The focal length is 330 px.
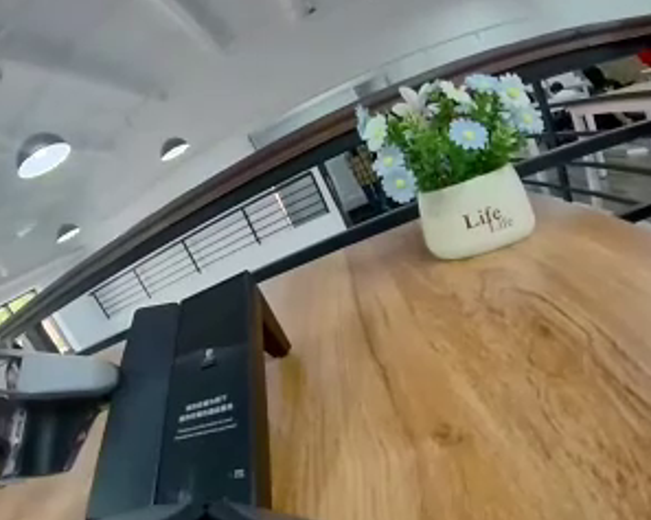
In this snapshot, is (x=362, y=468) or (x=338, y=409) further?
(x=338, y=409)

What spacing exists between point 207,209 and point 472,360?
0.623 m

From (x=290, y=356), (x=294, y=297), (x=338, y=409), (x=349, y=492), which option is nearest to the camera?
(x=349, y=492)

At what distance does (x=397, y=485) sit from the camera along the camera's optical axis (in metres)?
0.151

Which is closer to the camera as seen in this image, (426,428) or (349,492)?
(349,492)

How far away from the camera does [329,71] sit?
5.624 metres

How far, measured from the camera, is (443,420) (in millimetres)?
185

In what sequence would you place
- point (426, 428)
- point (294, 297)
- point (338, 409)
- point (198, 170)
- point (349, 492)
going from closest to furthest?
1. point (349, 492)
2. point (426, 428)
3. point (338, 409)
4. point (294, 297)
5. point (198, 170)

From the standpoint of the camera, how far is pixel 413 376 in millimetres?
233

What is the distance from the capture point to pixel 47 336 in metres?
0.820

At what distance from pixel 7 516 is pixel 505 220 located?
61.5cm

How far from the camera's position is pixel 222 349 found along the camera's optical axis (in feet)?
0.709

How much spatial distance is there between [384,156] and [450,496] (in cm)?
30.7

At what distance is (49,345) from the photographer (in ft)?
2.702

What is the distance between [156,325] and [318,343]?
0.159 metres

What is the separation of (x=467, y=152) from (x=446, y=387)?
228mm

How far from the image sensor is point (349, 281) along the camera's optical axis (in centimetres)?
45.6

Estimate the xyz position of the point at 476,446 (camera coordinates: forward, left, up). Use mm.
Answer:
(160, -84, -90)

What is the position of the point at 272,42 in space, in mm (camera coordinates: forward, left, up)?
(5034, 610, 3422)

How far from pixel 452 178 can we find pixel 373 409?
249mm

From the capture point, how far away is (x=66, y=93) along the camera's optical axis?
3.373m

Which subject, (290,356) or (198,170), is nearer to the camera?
(290,356)

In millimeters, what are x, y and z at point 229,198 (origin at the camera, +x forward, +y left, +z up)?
(702, 198, 136)
